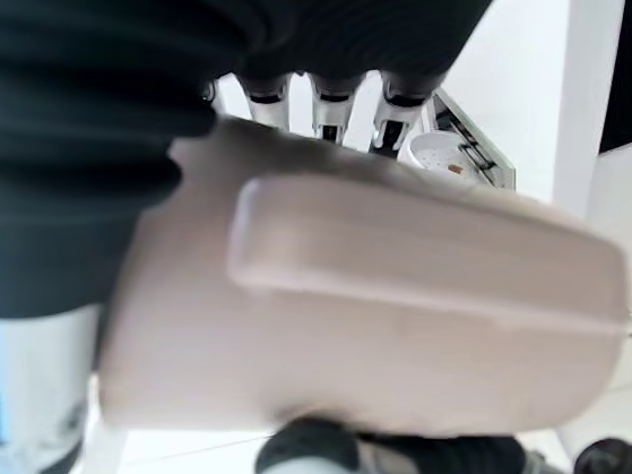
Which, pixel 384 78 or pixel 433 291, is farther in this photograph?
pixel 384 78

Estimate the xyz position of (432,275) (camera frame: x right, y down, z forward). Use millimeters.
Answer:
(27, 9, 87)

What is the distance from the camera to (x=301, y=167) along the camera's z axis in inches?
3.25

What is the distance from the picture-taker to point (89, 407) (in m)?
0.082

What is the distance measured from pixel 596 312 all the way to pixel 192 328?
0.354 ft

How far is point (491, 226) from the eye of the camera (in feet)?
0.310

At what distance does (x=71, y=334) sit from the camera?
0.066 metres

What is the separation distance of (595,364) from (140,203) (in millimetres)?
128

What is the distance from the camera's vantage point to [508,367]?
10.3 cm

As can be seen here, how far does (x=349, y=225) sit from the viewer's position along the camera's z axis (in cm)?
8.1

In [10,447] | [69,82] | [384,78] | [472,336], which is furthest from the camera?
[384,78]

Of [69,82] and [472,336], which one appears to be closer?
[69,82]

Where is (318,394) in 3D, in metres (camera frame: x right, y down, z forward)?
(0.000, 0.039, 0.090)

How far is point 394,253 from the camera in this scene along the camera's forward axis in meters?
0.084

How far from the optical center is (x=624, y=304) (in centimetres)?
11.1

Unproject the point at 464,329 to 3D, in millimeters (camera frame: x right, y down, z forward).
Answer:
(37, 23, 93)

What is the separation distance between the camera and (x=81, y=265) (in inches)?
2.34

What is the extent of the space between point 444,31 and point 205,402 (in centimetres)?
9.8

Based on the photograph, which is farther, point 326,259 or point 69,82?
point 326,259

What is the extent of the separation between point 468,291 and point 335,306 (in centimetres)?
3.3

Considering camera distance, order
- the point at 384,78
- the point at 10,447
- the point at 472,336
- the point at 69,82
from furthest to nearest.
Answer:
the point at 384,78, the point at 472,336, the point at 10,447, the point at 69,82

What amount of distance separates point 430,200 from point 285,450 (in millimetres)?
74
